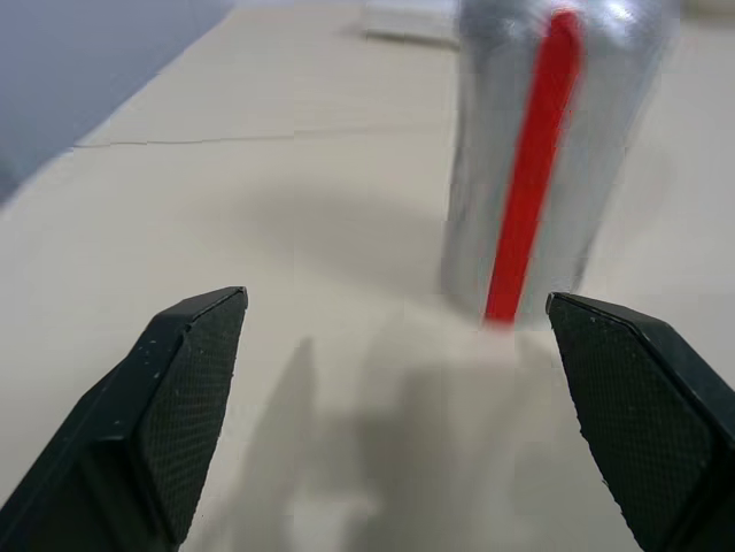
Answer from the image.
how far apart the jar seen at 540,148 and the point at 340,515
[inches] Number only.
4.5
depth check: the point at 192,300 vs the jar seen at 540,148, which is farther
jar seen at 540,148
the depth at the point at 448,315 in inches? Number only.
6.7
